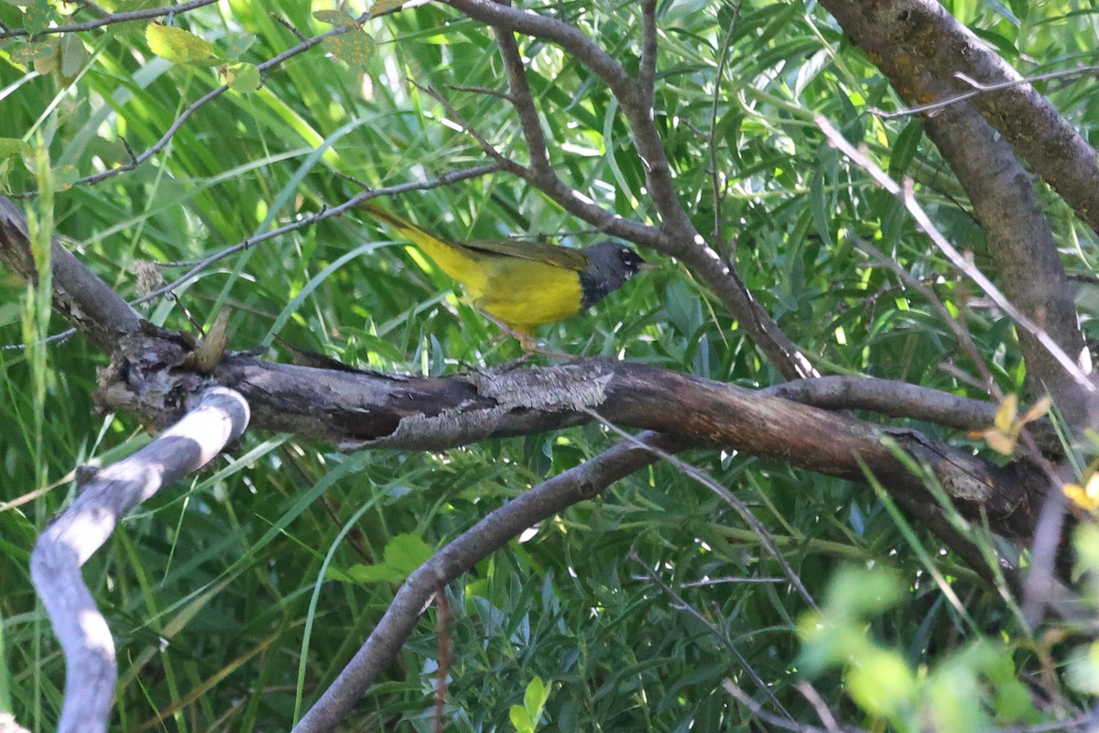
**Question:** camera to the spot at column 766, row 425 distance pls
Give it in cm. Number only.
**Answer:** 48.5

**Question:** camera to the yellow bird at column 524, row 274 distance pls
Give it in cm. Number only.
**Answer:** 72.5

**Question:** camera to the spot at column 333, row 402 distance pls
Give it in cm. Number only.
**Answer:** 45.4

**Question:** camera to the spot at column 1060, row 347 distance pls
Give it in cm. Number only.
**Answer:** 50.2

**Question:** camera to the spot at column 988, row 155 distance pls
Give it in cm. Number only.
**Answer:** 49.7

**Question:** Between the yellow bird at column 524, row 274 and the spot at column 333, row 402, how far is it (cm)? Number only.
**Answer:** 28.0

